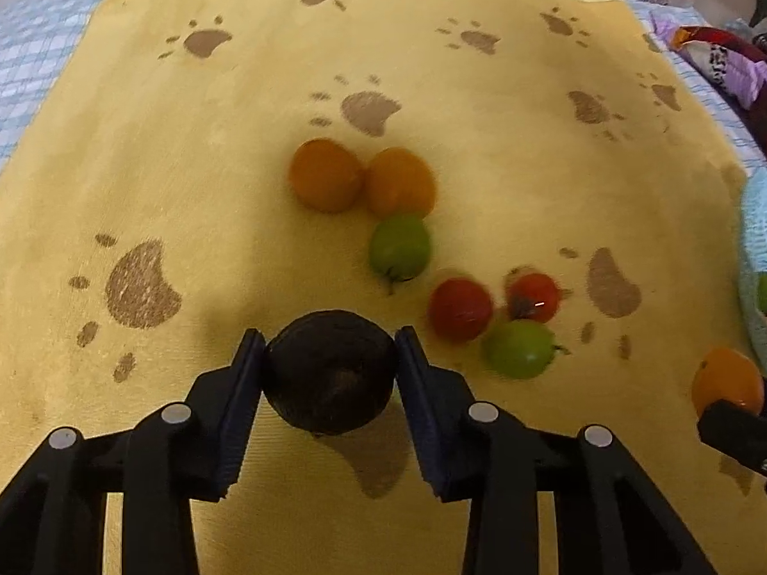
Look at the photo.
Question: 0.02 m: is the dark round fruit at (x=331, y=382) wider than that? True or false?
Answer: true

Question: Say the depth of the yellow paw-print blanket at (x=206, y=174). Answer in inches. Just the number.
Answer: 8.0

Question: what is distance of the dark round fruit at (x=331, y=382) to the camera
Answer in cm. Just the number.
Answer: 10.0

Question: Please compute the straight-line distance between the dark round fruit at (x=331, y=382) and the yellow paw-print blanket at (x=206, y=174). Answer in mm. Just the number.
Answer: 144

